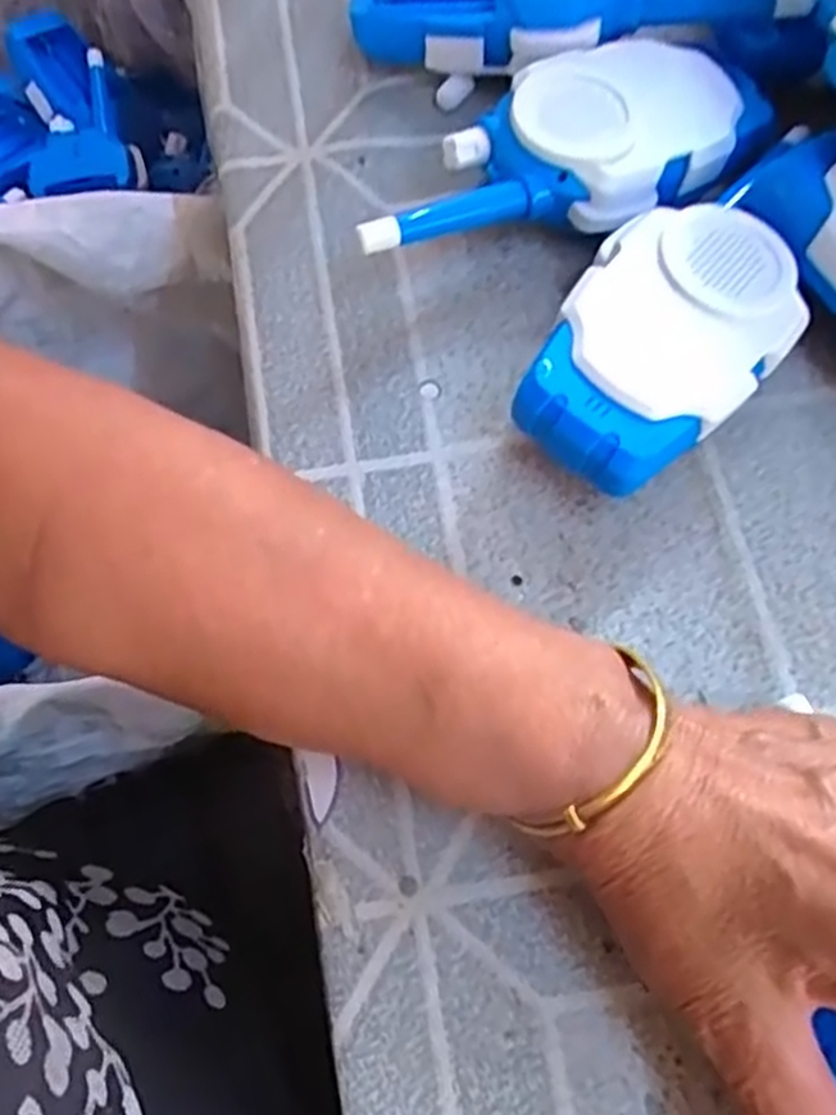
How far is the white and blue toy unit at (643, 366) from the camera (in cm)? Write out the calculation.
Endpoints: (765, 222), (551, 456)
True span ≈ 10.0 cm
Span in pixels = √((765 - 551)² + (456 - 222)²) = 317 px
Focal length ≈ 880 px
Distance from the camera = focal length · true span / span in pixels = 880 · 10.0 / 317 = 27.8 cm
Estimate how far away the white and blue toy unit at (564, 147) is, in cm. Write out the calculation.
Endpoints: (357, 228), (772, 126)
True span ≈ 14.5 cm
Span in pixels = √((772 - 357)² + (228 - 126)²) = 427 px
Distance from the camera = focal length · true span / span in pixels = 880 · 14.5 / 427 = 29.9 cm
